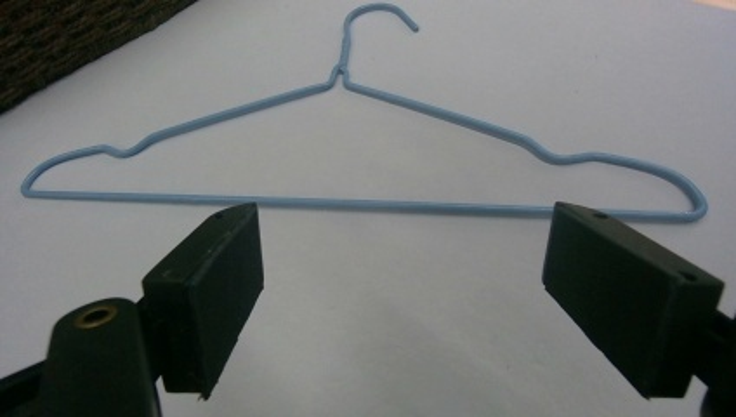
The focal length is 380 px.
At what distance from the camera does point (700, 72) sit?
233 millimetres

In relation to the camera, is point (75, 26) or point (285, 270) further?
point (75, 26)

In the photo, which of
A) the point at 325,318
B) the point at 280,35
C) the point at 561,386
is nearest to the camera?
the point at 561,386

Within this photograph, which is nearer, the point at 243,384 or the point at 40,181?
the point at 243,384

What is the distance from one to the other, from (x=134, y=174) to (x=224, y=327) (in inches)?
8.36

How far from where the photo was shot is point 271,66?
0.29m

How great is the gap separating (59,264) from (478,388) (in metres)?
0.23

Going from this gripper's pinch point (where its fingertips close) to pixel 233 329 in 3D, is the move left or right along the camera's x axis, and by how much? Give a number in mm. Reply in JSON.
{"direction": "left", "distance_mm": 38}

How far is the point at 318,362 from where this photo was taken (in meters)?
0.17

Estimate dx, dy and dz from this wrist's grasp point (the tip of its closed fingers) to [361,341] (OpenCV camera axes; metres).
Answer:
(-0.011, 0.053, 0.057)

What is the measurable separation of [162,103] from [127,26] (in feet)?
0.34

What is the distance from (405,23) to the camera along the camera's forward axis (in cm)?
29.8

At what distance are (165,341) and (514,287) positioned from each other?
0.15 meters

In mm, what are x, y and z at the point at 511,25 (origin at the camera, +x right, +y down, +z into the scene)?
(108, -137, 281)

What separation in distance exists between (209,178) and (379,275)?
126 millimetres

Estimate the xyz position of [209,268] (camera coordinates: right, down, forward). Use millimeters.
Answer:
(-29, 11, 70)

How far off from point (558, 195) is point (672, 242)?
54 mm

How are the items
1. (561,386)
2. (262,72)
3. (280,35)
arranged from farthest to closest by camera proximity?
1. (280,35)
2. (262,72)
3. (561,386)

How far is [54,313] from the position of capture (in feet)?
0.64

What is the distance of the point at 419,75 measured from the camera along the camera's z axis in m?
0.26

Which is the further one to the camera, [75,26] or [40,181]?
[75,26]

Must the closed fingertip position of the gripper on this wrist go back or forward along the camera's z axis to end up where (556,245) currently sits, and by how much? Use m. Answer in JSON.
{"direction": "back", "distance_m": 0.021}

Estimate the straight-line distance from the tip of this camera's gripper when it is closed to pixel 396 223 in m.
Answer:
0.09

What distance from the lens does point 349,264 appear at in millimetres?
191

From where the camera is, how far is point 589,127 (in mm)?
220

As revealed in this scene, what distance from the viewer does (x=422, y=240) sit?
0.19 m

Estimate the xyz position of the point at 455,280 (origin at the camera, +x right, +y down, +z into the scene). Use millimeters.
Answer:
(42, 35, 180)
